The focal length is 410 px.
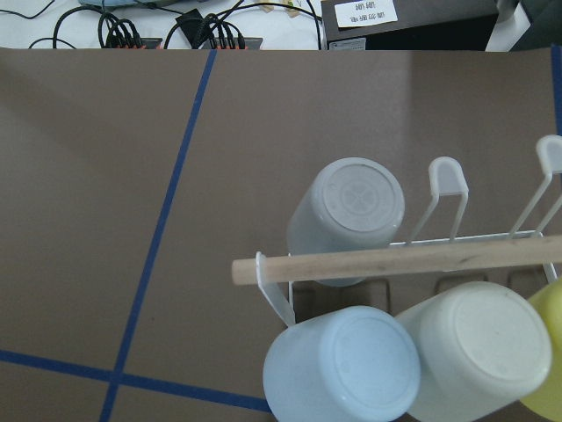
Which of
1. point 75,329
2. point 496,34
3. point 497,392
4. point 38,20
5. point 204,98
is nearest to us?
point 497,392

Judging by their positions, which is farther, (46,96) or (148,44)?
(148,44)

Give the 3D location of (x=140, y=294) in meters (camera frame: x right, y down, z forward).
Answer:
(-0.142, 0.085, 0.407)

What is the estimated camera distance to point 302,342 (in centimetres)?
22.9

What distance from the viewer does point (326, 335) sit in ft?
0.680

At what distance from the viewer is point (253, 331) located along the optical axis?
0.376m

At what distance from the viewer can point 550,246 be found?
7.94 inches

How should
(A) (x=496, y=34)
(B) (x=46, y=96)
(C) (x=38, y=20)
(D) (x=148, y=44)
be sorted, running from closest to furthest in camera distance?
(B) (x=46, y=96) < (A) (x=496, y=34) < (D) (x=148, y=44) < (C) (x=38, y=20)

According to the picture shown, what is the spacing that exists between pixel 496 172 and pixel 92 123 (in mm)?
468

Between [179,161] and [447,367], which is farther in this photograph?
[179,161]

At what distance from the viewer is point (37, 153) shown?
502 mm

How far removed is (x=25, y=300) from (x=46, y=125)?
0.743ft

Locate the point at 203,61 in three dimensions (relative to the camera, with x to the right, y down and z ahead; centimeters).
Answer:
(-10.1, -19.1, 52.2)

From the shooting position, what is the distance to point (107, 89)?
52.8cm

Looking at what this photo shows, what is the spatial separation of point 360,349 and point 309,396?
42 millimetres

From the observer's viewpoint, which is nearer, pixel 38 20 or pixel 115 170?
pixel 115 170

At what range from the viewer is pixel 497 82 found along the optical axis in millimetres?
443

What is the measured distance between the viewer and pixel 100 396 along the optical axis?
0.373m

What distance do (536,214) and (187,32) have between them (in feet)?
1.886

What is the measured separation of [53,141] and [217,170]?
22.5cm

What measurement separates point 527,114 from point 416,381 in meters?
0.342

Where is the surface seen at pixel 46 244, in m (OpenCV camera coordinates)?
(-0.260, 0.039, 0.448)

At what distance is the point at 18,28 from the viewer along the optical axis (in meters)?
0.775
